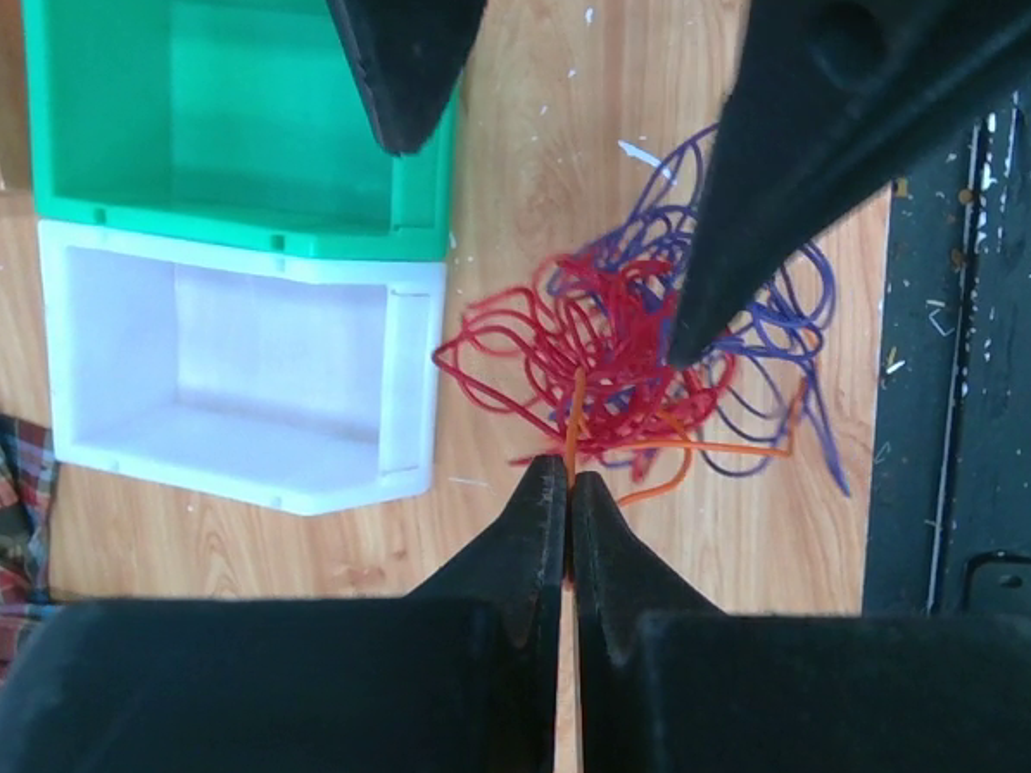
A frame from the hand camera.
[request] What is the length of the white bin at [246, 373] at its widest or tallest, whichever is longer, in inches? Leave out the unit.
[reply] 7.3
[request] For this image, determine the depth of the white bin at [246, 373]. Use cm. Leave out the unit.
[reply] 42.6
